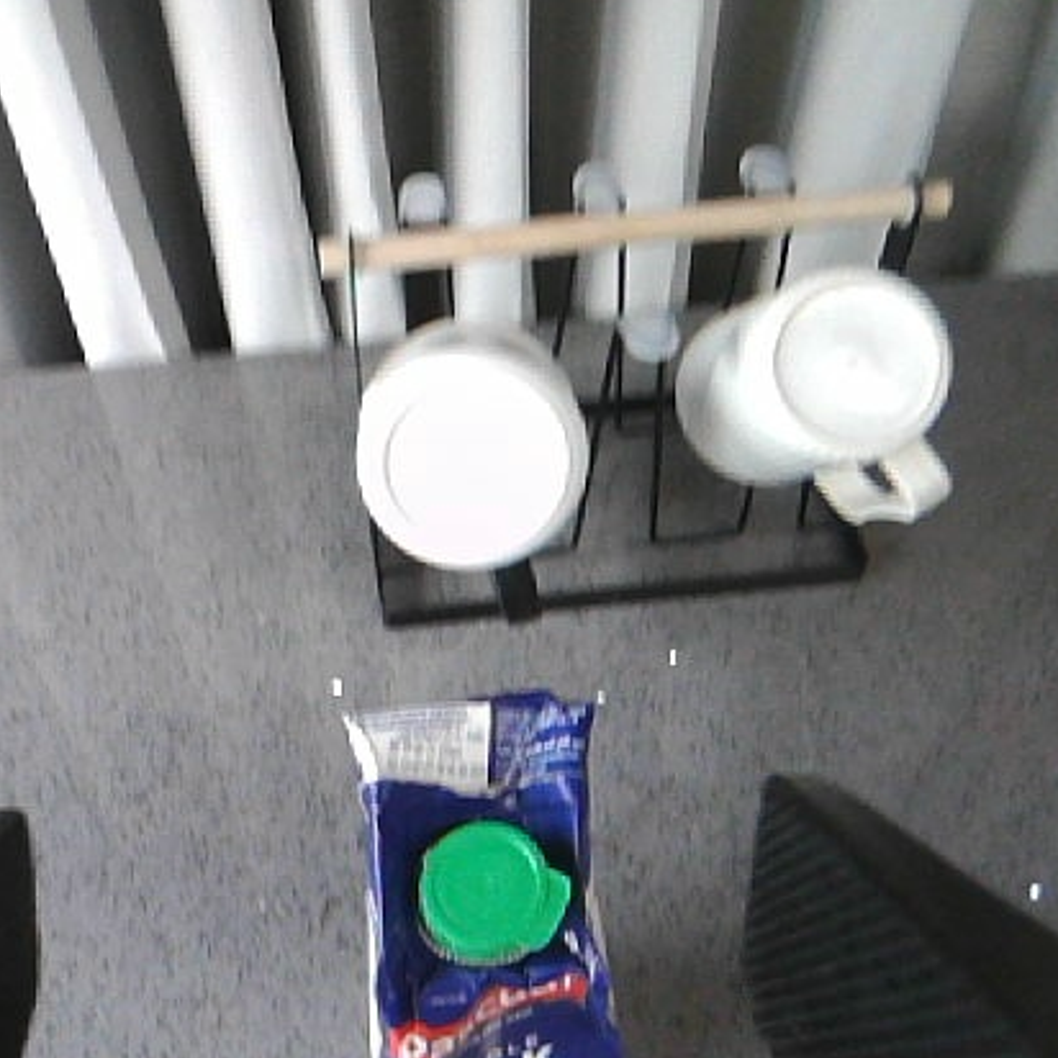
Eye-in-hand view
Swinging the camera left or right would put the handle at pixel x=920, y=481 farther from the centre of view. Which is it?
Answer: left
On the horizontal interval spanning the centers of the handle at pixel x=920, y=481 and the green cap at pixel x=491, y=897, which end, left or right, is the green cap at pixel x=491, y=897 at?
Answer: left
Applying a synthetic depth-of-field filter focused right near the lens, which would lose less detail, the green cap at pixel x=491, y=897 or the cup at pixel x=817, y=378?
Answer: the green cap
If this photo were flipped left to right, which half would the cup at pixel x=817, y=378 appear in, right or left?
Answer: left
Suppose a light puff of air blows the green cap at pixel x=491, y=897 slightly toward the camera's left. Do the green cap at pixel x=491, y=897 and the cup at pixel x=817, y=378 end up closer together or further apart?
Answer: further apart
